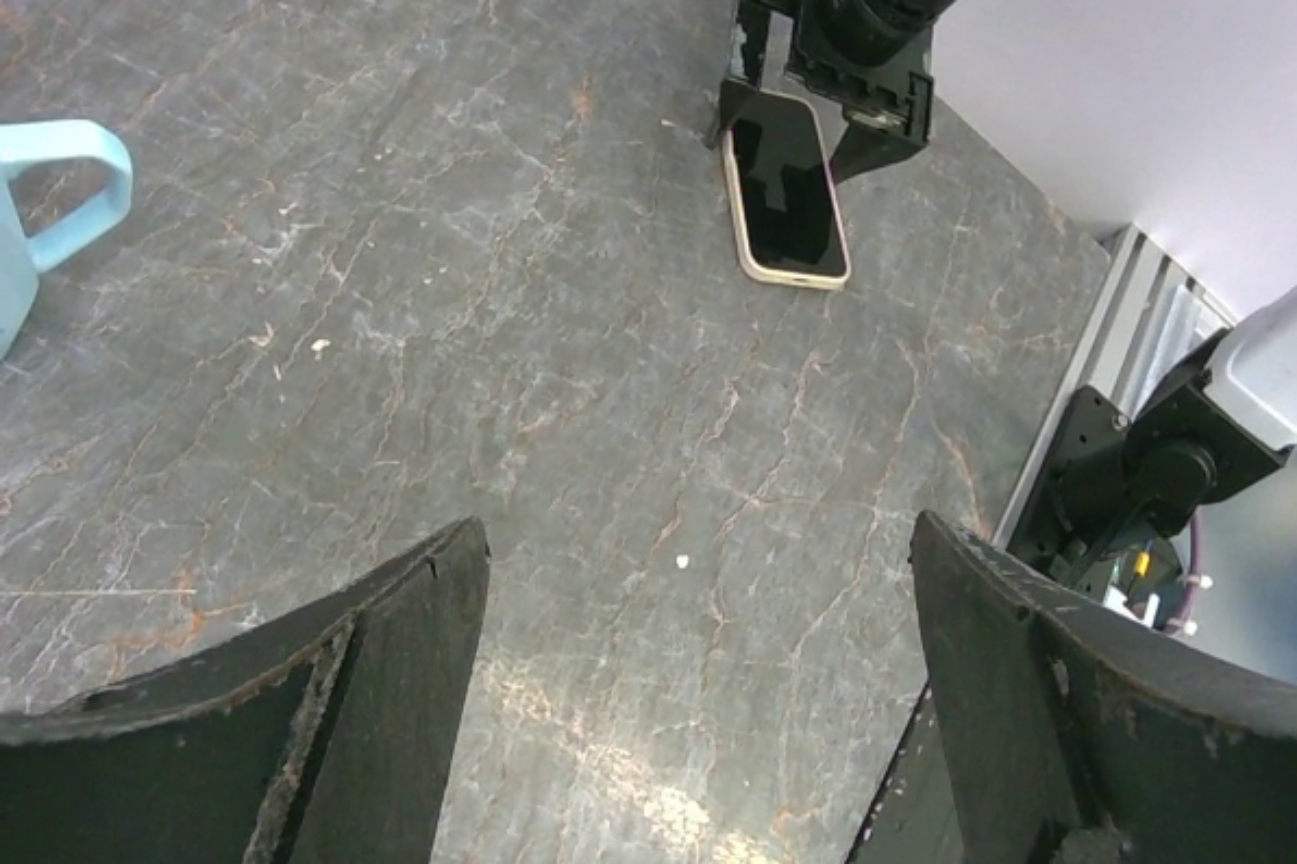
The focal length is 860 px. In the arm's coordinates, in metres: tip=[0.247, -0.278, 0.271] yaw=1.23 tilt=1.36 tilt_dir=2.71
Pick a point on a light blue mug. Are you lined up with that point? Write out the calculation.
Light blue mug: at (59, 140)
Going straight down, the gripper lands at: (475, 725)
Offset right in the image ≈ -0.176 m
Offset up in the image ≈ 0.167 m
Image right, in the arm's axes = (cos(yaw), sin(yaw)) = (cos(1.23), sin(1.23)) = (0.334, 0.942)
Image up, in the arm's axes = (-sin(yaw), cos(yaw)) = (-0.942, 0.334)
Move = offset right · image right + offset up · image up = -0.176 · (0.334, 0.942) + 0.167 · (-0.942, 0.334) = (-0.216, -0.110) m
New position = tip + move = (0.247, -0.278) + (-0.216, -0.110) = (0.031, -0.388) m
Length of the move = √((-0.216)² + (-0.110)²) = 0.242 m
Lined up (within 0.02 m)? 0.242 ≥ 0.02, so no
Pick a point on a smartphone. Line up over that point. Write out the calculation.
Smartphone: at (791, 238)
Going straight down, the gripper lands at: (475, 725)
Offset right in the image ≈ 0.160 m
Offset up in the image ≈ 0.300 m
Image right, in the arm's axes = (cos(yaw), sin(yaw)) = (cos(1.23), sin(1.23)) = (0.334, 0.942)
Image up, in the arm's axes = (-sin(yaw), cos(yaw)) = (-0.942, 0.334)
Move = offset right · image right + offset up · image up = 0.160 · (0.334, 0.942) + 0.300 · (-0.942, 0.334) = (-0.229, 0.251) m
New position = tip + move = (0.247, -0.278) + (-0.229, 0.251) = (0.018, -0.027) m
Length of the move = √((-0.229)² + 0.251²) = 0.340 m
Already lined up (within 0.02 m)? 0.340 ≥ 0.02, so no
